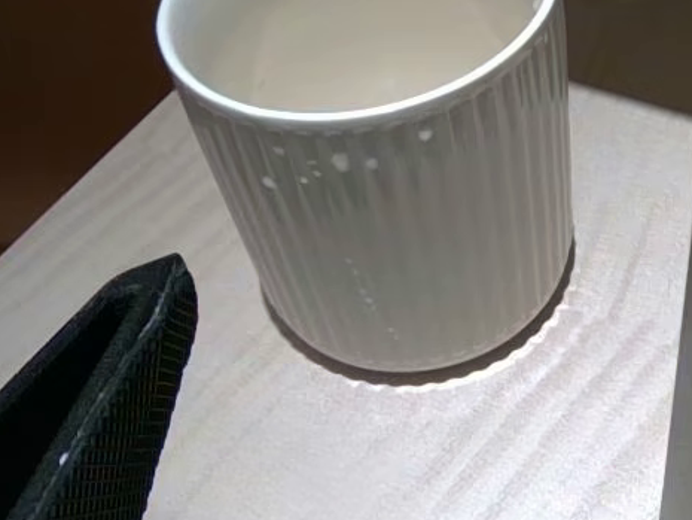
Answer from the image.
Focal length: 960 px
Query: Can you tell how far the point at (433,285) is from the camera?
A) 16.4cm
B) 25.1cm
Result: B)
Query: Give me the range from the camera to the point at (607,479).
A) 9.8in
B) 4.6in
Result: A)
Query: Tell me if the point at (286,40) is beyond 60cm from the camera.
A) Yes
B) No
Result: B)
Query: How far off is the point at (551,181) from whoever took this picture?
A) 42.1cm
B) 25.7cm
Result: B)
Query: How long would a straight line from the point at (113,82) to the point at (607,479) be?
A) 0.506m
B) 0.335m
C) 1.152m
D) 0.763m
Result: A)
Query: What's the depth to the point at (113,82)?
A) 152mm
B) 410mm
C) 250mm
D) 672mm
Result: D)
